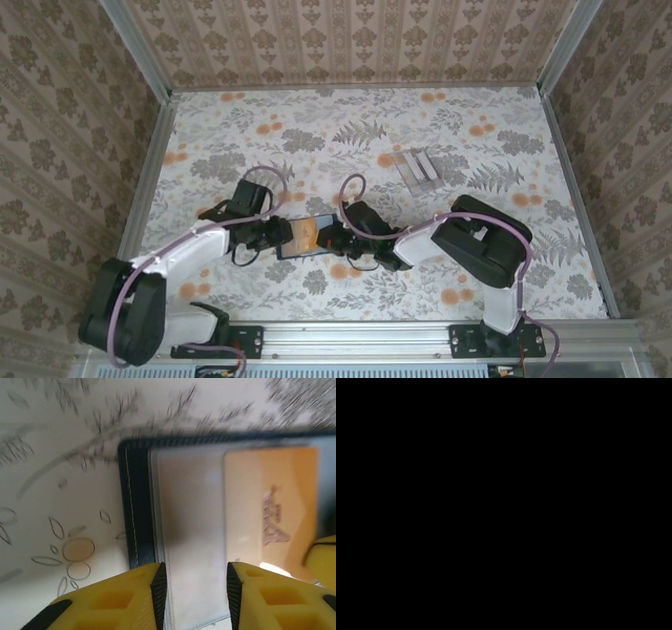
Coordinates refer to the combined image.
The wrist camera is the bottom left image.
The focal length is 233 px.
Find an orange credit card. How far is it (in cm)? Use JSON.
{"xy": [271, 511], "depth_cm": 13.2}
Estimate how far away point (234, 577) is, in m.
0.077
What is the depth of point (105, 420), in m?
0.098
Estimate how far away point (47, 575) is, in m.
0.099
